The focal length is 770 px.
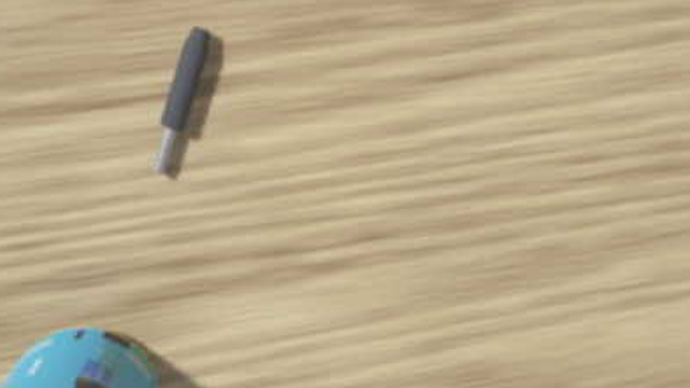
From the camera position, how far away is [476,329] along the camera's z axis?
1.061 feet

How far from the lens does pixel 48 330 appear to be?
0.309m

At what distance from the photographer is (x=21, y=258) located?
11.86 inches

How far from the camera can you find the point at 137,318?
31.0 centimetres

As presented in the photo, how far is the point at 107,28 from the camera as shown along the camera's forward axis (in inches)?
11.18

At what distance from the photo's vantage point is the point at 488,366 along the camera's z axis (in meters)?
0.328

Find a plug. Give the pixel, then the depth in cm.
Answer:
(181, 92), 28.2 cm

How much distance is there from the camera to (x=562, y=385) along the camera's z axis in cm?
33.3

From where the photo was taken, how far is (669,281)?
32.6 cm
